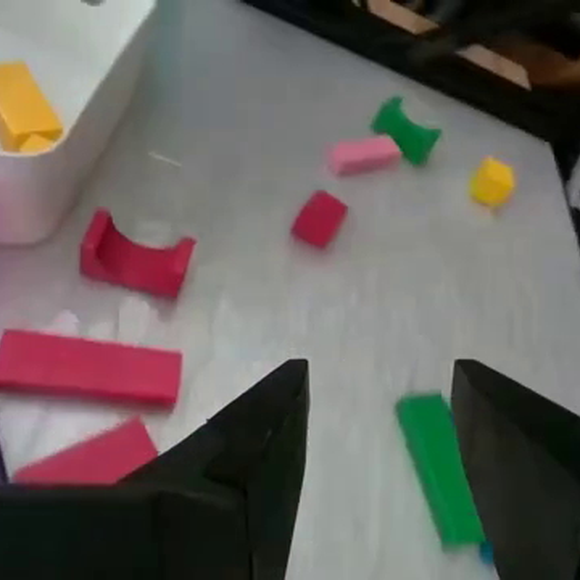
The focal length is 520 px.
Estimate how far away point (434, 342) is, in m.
0.388
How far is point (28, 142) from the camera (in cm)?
30.8
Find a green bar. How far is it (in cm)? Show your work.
Pixel: (435, 472)
Edge pixels: (417, 395), (462, 545)
Size in the image = sqrt((462 - 417)**2 + (545 - 395)**2) = 157 px
Real size ~ 9.0 cm
Distance = focal length * real size / size in the image = 520 * 9.0 / 157 = 29.8 cm
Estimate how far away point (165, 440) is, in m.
0.277
